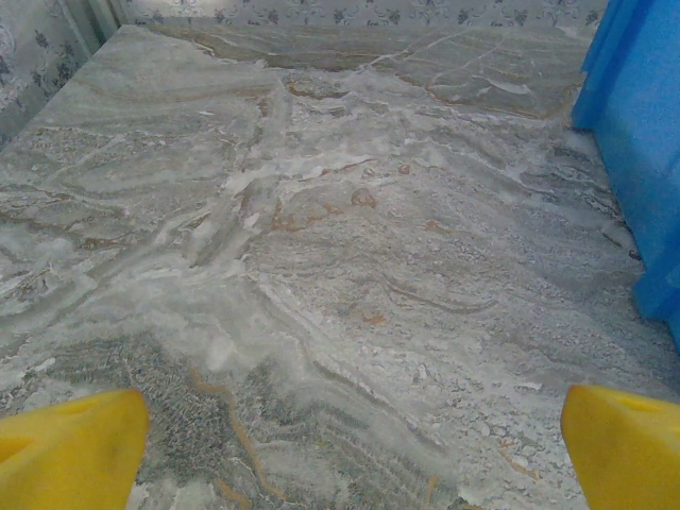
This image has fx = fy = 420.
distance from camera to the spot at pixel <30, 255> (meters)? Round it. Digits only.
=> 0.21
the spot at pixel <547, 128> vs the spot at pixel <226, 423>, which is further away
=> spot at pixel <547, 128>
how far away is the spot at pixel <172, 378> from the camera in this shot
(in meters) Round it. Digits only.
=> 0.17
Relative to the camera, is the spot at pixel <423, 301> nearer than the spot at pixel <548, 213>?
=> Yes.
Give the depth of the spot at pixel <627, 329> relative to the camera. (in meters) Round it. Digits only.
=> 0.17
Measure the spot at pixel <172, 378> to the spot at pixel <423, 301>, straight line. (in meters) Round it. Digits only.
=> 0.11
